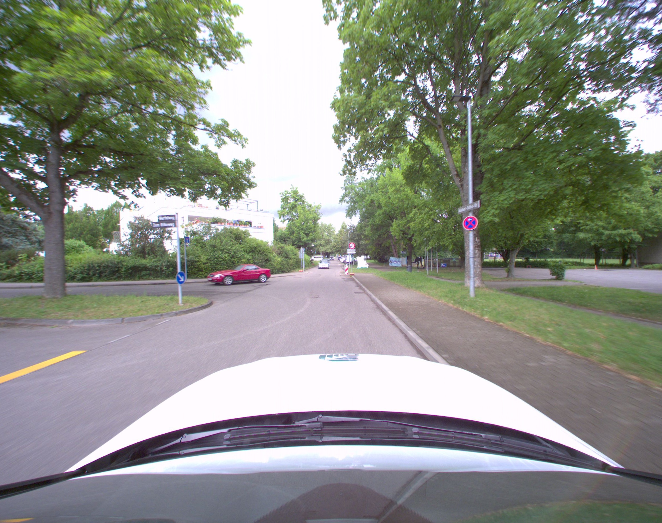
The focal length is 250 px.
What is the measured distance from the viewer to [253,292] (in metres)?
12.0

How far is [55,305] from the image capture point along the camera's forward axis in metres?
7.32

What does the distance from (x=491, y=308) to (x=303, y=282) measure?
12.3 metres

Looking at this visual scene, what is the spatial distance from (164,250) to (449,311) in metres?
20.0

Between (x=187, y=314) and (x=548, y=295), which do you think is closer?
(x=187, y=314)

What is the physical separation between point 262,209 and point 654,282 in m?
37.9

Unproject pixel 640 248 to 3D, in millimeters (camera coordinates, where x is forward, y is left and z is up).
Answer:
(30889, -37971, 1412)

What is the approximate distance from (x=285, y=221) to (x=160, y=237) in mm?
31763

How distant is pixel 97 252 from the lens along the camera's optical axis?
17940 mm

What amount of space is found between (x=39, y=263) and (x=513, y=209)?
29305 mm

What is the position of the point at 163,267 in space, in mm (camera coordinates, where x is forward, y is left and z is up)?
(17366, 12083, -517)

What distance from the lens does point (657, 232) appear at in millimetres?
27348

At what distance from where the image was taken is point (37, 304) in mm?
7481

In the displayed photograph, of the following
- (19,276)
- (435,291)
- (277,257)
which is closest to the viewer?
(435,291)

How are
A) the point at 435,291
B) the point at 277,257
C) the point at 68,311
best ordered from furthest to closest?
the point at 277,257 → the point at 435,291 → the point at 68,311

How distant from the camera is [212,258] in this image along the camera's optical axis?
19105 mm

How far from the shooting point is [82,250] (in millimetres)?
29083

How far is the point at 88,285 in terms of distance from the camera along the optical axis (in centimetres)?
1405

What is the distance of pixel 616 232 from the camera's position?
2792 cm

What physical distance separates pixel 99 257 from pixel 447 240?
88.2 ft

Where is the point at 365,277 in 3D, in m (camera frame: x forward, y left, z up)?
(18.72, -2.26, -1.33)

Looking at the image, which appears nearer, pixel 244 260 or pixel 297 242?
pixel 244 260

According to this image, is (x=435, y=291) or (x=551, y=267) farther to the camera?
(x=551, y=267)
